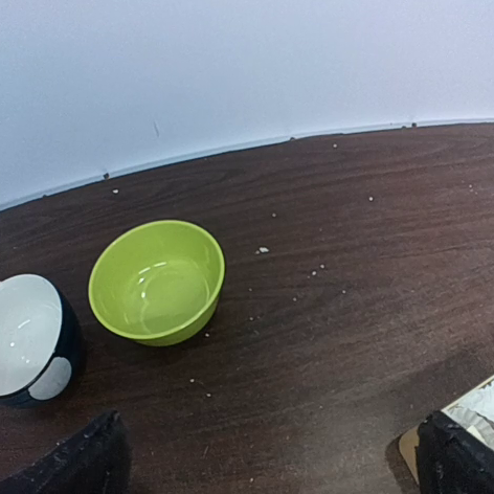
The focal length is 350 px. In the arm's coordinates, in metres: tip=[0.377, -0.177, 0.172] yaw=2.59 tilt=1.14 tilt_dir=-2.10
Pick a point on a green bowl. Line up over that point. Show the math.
Green bowl: at (157, 279)
Spot straight below the gripper: (282, 478)
Offset right in the image ≈ -0.112 m
Offset up in the image ≈ 0.163 m
Image right, in the arm's axes = (cos(yaw), sin(yaw)) = (cos(2.59), sin(2.59)) = (-0.852, 0.524)
Image up, in the arm's axes = (-sin(yaw), cos(yaw)) = (-0.524, -0.852)
Move = offset right * image right + offset up * image up = -0.112 * (-0.852, 0.524) + 0.163 * (-0.524, -0.852) = (0.010, -0.198) m
Goal = tip + move = (0.377, -0.177) + (0.010, -0.198) = (0.387, -0.375) m
Distance to move = sqrt(0.010^2 + (-0.198)^2) = 0.198 m
Already lined up (within 0.02 m)? 0.198 >= 0.02, so no
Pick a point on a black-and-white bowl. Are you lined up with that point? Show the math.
Black-and-white bowl: at (22, 350)
Spot straight below the gripper: (282, 478)
Offset right in the image ≈ -0.233 m
Offset up in the image ≈ 0.080 m
Image right, in the arm's axes = (cos(yaw), sin(yaw)) = (cos(2.59), sin(2.59)) = (-0.852, 0.524)
Image up, in the arm's axes = (-sin(yaw), cos(yaw)) = (-0.524, -0.852)
Move = offset right * image right + offset up * image up = -0.233 * (-0.852, 0.524) + 0.080 * (-0.524, -0.852) = (0.157, -0.190) m
Goal = tip + move = (0.377, -0.177) + (0.157, -0.190) = (0.534, -0.367) m
Distance to move = sqrt(0.157^2 + (-0.190)^2) = 0.246 m
Lined up (within 0.02 m)? 0.246 >= 0.02, so no
